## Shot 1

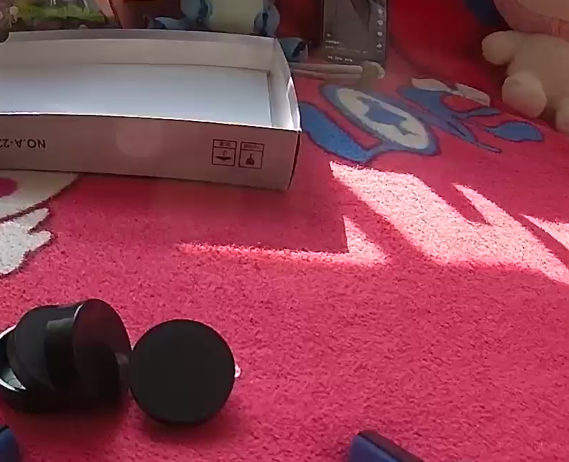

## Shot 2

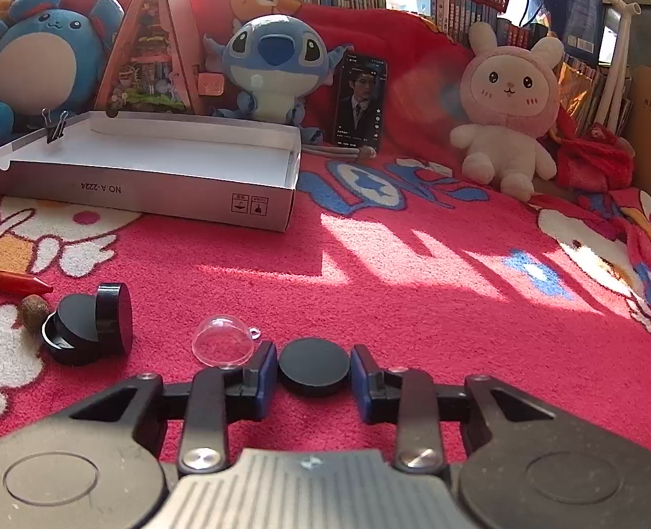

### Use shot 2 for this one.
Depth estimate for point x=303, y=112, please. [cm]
49 cm.

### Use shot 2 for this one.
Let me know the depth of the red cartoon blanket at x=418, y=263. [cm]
27 cm.

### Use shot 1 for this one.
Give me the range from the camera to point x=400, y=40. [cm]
56 cm.

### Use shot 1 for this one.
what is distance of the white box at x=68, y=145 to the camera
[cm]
26 cm.

